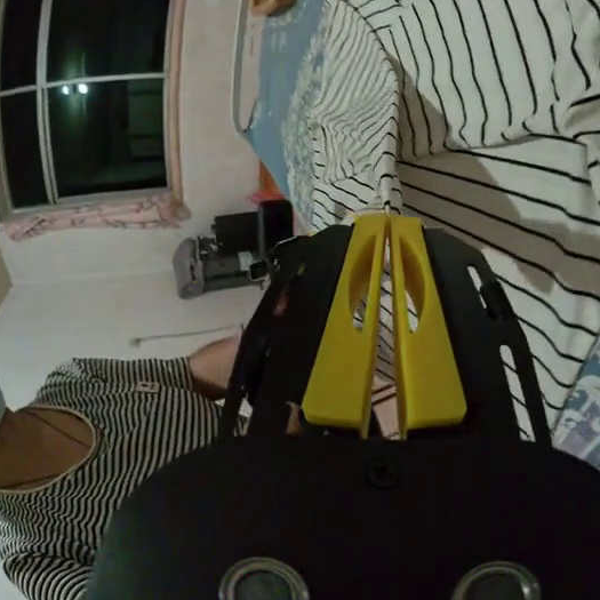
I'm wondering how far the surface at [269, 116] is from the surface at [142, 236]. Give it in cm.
about 383.9 centimetres

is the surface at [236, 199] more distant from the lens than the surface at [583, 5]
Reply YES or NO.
YES

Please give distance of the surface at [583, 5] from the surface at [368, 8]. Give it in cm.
about 40.1 centimetres

